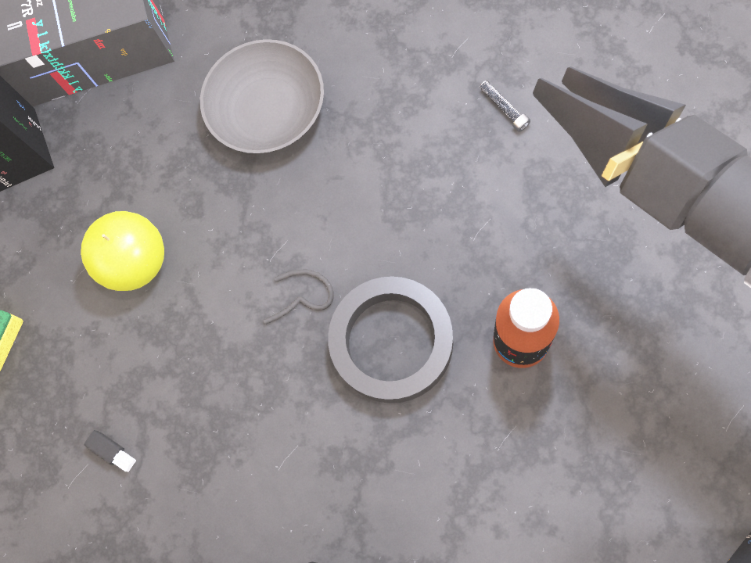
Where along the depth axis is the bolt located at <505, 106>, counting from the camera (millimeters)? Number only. 774
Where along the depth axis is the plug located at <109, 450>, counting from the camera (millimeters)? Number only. 724
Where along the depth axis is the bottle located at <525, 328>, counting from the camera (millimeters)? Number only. 615
